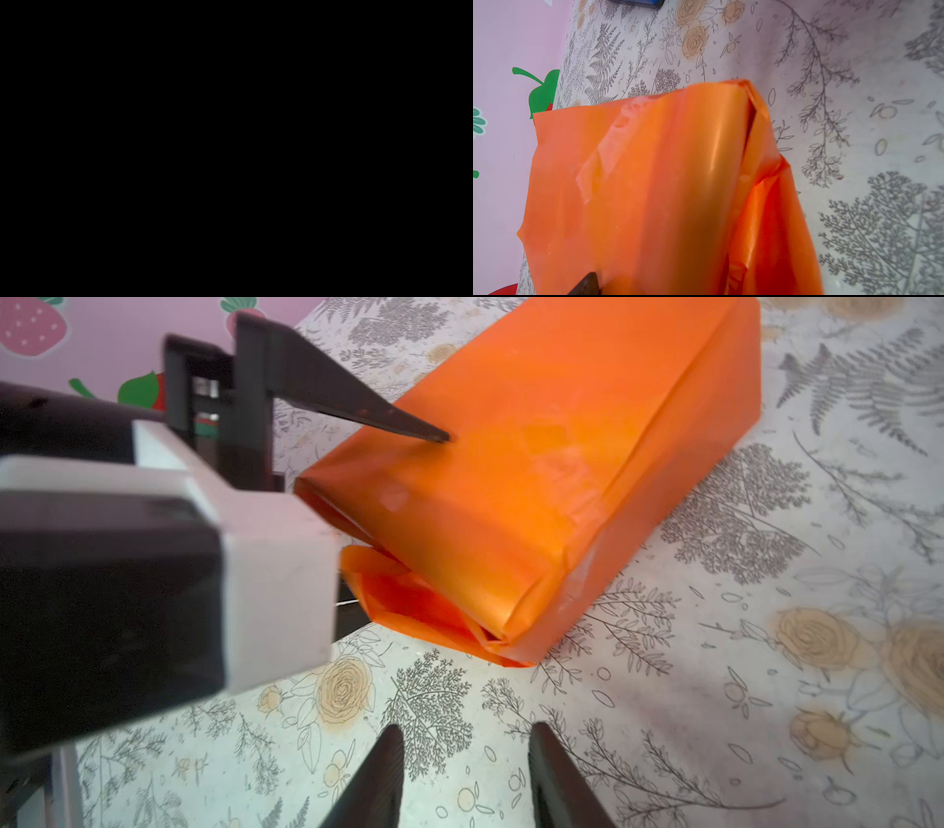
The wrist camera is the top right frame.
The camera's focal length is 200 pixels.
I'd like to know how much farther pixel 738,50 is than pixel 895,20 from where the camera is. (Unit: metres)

Approx. 0.045 metres.

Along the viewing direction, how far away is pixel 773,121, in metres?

Approx. 0.138 metres.

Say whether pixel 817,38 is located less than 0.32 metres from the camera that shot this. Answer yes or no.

Yes.

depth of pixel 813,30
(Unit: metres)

Approx. 0.137 metres.

